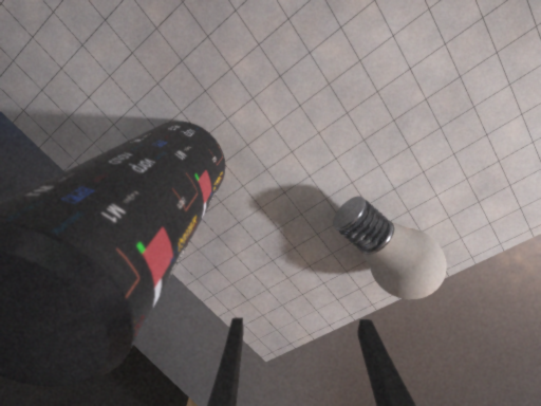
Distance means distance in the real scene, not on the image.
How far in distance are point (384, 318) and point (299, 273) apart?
0.273 feet

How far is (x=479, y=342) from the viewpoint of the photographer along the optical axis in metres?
0.248

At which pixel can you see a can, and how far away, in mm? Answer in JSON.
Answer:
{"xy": [98, 252], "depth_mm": 71}

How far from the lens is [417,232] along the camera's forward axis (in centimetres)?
18.3

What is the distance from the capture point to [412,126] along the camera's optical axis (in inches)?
6.96

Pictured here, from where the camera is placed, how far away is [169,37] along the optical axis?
0.535 ft

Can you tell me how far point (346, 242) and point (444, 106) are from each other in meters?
0.105

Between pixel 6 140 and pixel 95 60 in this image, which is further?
pixel 6 140

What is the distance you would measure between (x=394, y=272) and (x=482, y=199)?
0.081m

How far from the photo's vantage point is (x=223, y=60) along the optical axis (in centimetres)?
16.7

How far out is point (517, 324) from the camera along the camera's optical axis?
238mm

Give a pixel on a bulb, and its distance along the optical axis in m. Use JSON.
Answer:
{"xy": [392, 251], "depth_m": 0.171}

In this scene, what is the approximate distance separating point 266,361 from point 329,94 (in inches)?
9.12

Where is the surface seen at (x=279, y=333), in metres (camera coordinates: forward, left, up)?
(0.255, -0.008, -0.112)

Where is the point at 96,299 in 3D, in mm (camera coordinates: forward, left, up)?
(68, 40, -22)

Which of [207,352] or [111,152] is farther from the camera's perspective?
[207,352]

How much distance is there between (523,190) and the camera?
0.624ft

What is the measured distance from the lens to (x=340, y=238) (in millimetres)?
212

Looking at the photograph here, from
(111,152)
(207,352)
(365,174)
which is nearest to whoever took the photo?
(111,152)
